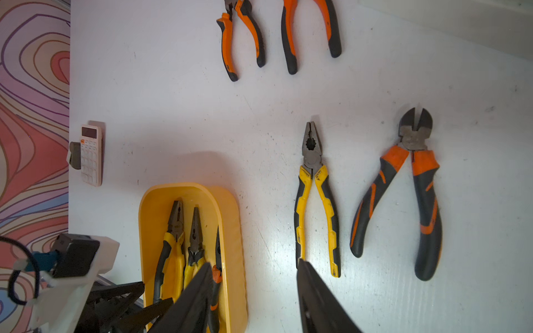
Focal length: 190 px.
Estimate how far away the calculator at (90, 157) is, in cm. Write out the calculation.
Real size ≈ 13.6 cm
Edges: (90, 184), (91, 125)
Size in pixels = √((91 - 90)² + (184 - 125)²) = 59 px
Depth = focal length × real size / size in pixels = 190 × 13.6 / 59 = 43.8 cm
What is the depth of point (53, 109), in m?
0.544
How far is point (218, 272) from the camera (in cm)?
29.1
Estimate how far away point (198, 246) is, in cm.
31.6
